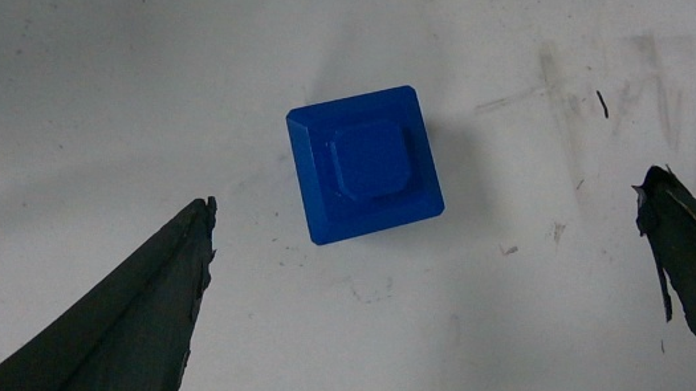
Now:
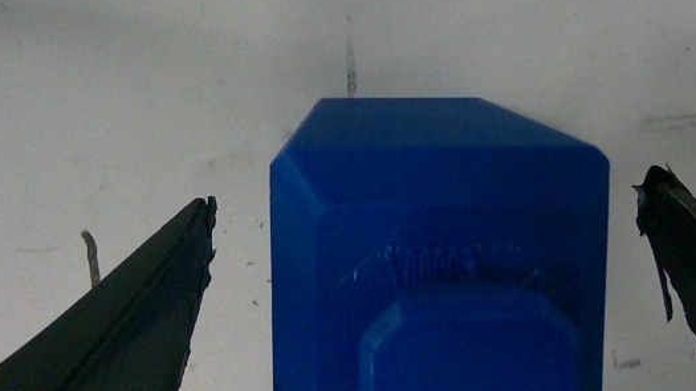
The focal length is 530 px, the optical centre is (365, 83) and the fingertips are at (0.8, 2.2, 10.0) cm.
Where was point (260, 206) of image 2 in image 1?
[274, 202]
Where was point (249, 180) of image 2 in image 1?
[265, 189]
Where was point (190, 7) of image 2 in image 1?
[215, 103]
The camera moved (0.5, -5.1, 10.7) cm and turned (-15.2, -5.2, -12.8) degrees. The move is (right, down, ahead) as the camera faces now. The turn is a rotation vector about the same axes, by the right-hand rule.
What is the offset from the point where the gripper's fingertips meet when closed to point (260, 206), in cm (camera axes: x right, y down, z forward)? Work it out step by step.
In image 1: (274, 202)
Lens distortion: small
Without the rotation = (274, 202) rotated by (15.2, 5.2, 12.8) degrees = (316, 43)
Parallax in y = 43 − 206 = -163 px
Pixels from centre = 43 − 83 = -40 px
Depth = (focal length × move down − pixels from centre × move ahead) ÷ parallax = (530 × (-5.1) − (-40) × 10.7) ÷ (-163) = (-2703 − (-428)) ÷ (-163) = -2275 ÷ (-163) = 14.0 cm
Right of the camera = (x − centre x) × depth ÷ focal length = (260 − 365) × 14.0 ÷ 530 = -2.8 cm
Down from the camera = (y − centre y) × depth ÷ focal length = (206 − 83) × 14.0 ÷ 530 = 3.2 cm
From the fingertips = (right, down, depth) − fingertips = (-2.8, 3.2, 14.0) − (0.8, 2.2, 10.0) = (-3.6, 1.0, 4.0) cm
Would closing now pinch that exact spot? no
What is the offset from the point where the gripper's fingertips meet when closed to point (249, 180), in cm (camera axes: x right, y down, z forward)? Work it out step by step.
In image 1: (265, 189)
Lens distortion: small
Without the rotation = (265, 189) rotated by (15.2, 5.2, 12.8) degrees = (310, 29)
Parallax in y = 29 − 180 = -151 px
Pixels from centre = 29 − 83 = -54 px
Depth = (focal length × move down − pixels from centre × move ahead) ÷ parallax = (530 × (-5.1) − (-54) × 10.7) ÷ (-151) = (-2703 − (-577.8)) ÷ (-151) = -2125.2 ÷ (-151) = 14.1 cm
Right of the camera = (x − centre x) × depth ÷ focal length = (249 − 365) × 14.1 ÷ 530 = -3.1 cm
Down from the camera = (y − centre y) × depth ÷ focal length = (180 − 83) × 14.1 ÷ 530 = 2.6 cm
From the fingertips = (right, down, depth) − fingertips = (-3.1, 2.6, 14.1) − (0.8, 2.2, 10.0) = (-3.9, 0.4, 4.1) cm
Would closing now pinch that exact spot? no
